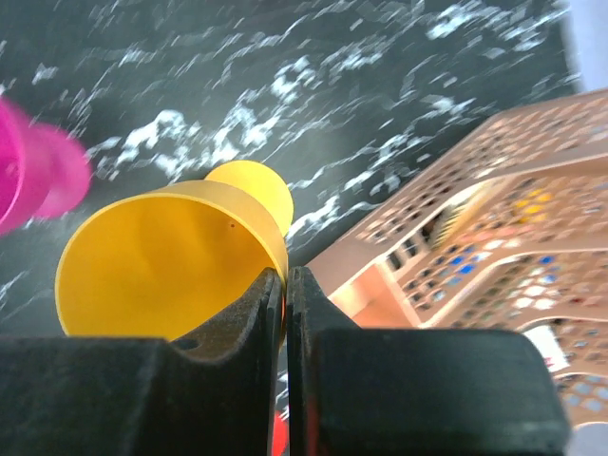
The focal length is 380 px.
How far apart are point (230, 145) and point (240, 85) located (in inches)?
2.22

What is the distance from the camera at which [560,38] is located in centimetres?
46.3

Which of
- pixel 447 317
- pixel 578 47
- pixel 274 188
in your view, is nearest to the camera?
pixel 274 188

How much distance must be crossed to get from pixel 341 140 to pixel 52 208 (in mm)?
266

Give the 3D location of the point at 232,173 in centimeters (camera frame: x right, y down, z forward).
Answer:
(-5.4, -4.3, 27.8)

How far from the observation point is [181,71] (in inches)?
12.81

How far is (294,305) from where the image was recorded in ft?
0.332

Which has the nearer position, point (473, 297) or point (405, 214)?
point (405, 214)

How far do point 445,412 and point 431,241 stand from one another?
393 millimetres

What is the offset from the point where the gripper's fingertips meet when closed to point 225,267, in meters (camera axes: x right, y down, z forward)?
(-0.034, 0.002, 0.049)

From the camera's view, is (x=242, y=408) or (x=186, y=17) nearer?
(x=242, y=408)

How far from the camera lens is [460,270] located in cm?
37.1

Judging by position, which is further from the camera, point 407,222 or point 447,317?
point 447,317

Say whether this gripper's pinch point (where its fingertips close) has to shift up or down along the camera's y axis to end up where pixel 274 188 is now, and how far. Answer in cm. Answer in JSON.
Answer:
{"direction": "up", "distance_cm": 4.9}

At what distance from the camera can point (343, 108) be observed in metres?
0.379

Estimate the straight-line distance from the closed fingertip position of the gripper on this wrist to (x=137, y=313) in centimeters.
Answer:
7.2

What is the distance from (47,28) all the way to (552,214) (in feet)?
1.556

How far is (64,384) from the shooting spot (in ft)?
0.099

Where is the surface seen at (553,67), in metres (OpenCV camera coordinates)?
(0.313, -0.206, 0.465)

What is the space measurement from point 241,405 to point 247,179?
0.742ft

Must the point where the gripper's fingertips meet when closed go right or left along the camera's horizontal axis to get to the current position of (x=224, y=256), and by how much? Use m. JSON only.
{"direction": "left", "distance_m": 0.035}

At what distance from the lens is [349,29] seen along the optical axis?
14.61 inches

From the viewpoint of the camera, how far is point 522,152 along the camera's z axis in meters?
0.324

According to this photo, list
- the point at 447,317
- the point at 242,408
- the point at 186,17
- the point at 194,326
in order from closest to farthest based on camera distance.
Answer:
the point at 242,408, the point at 194,326, the point at 186,17, the point at 447,317

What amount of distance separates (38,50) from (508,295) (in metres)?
0.504

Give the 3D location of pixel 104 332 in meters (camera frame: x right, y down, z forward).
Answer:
(-0.080, 0.040, 0.149)

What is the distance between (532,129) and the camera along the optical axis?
1.148 feet
